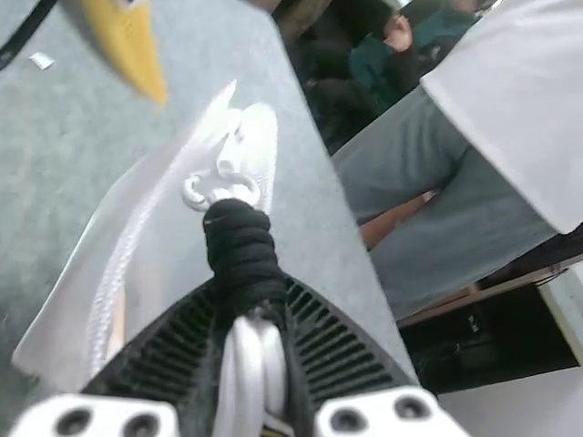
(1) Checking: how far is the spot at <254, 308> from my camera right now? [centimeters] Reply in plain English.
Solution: About 10.7 cm from the camera.
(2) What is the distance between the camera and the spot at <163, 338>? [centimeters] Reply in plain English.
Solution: The camera is 9.5 cm from the spot at <163, 338>.
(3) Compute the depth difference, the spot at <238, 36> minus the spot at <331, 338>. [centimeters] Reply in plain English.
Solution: By about 53.1 cm.
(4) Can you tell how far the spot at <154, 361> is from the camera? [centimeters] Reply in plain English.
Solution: Close to 8.8 cm.
